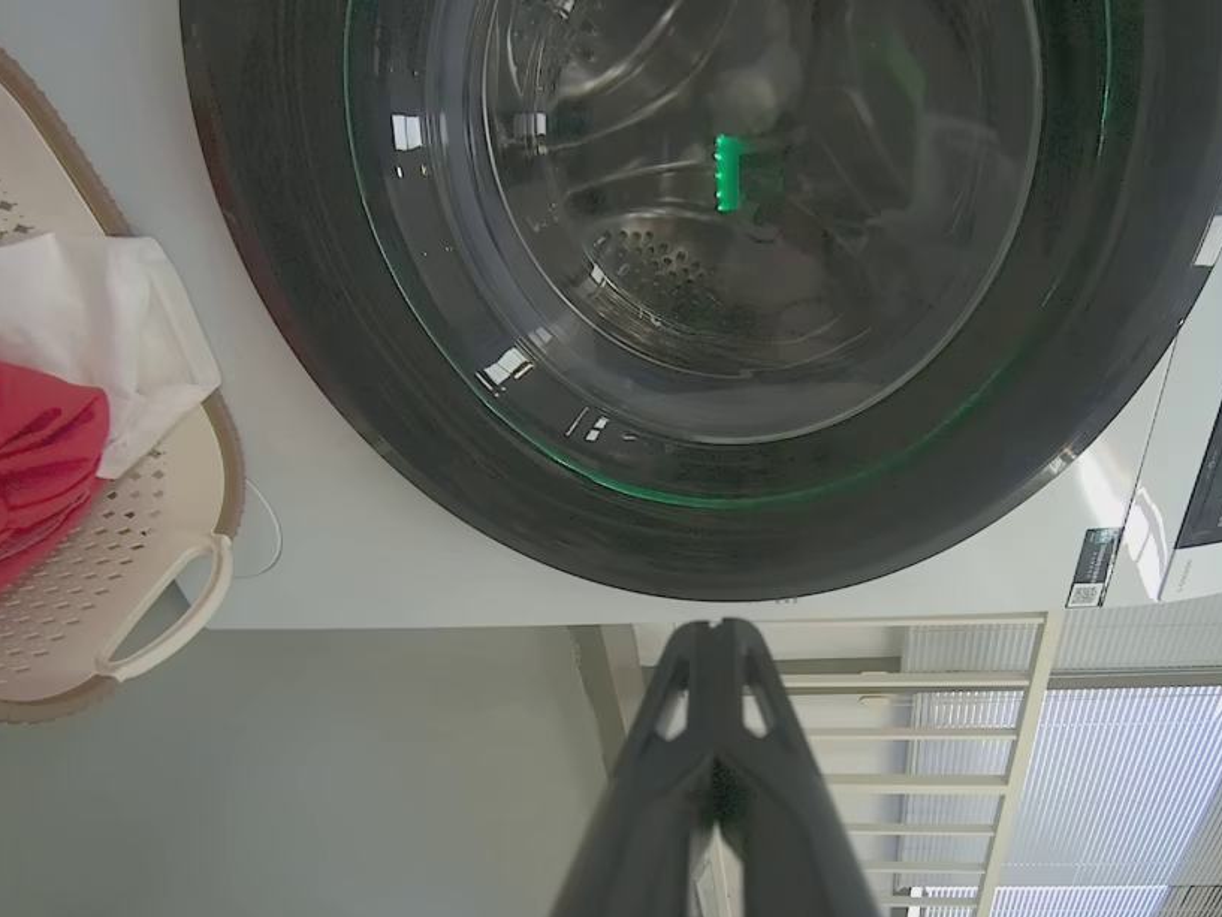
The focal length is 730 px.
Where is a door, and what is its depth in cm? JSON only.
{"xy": [714, 524], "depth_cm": 41.9}
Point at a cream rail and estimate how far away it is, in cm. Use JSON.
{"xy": [953, 777], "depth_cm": 180.7}
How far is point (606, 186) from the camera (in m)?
0.403
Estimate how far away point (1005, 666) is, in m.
1.655
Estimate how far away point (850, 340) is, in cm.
40.9
